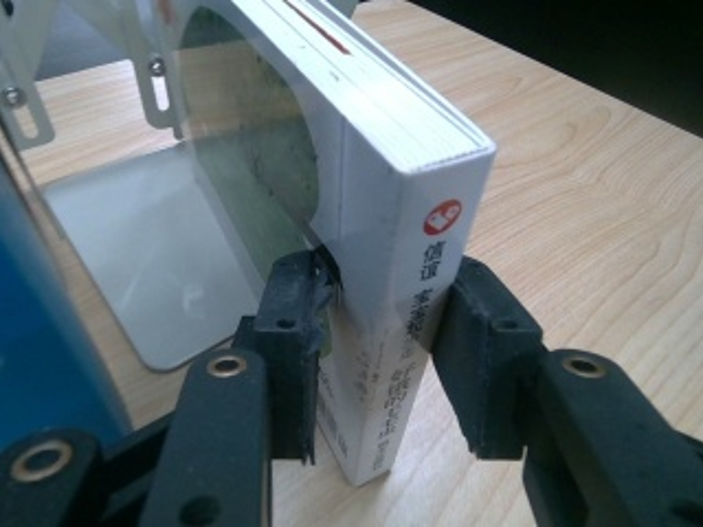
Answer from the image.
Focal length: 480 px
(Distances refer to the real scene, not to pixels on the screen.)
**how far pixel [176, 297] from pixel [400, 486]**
approximately 12 centimetres

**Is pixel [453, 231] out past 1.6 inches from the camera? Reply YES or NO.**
YES

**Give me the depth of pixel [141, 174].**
approximately 25 centimetres

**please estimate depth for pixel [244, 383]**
approximately 6 centimetres

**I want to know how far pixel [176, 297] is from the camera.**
approximately 20 centimetres

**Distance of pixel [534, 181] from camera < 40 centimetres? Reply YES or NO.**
YES

